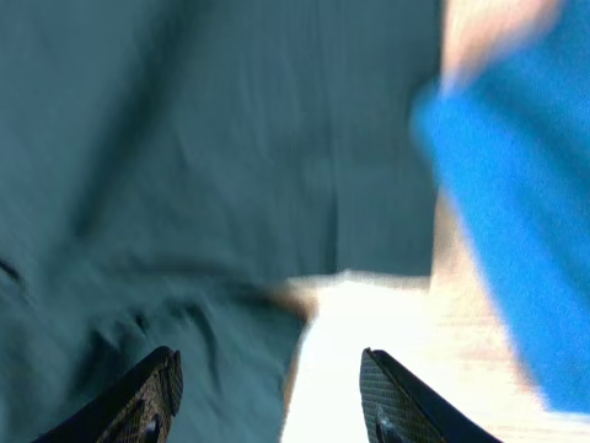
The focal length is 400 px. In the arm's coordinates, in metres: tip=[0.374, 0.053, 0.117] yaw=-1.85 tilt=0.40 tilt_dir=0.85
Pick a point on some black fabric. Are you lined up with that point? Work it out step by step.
Black fabric: pixel (155, 158)
Spot straight below the gripper: (360, 225)
Gap right in the picture ≈ -0.133 m
Gap up in the picture ≈ 0.031 m
Picture right, in the arm's axes = (cos(yaw), sin(yaw)) = (cos(-1.85), sin(-1.85)) = (-0.276, -0.961)
Picture up, in the arm's axes = (-sin(yaw), cos(yaw)) = (0.961, -0.276)
Move = gap right · picture right + gap up · picture up = -0.133 · (-0.276, -0.961) + 0.031 · (0.961, -0.276) = (0.066, 0.119) m
New position = tip + move = (0.374, 0.053) + (0.066, 0.119) = (0.440, 0.172) m
Length of the move = √(0.066² + 0.119²) = 0.136 m
Lined up (within 0.02 m)? 0.136 ≥ 0.02, so no
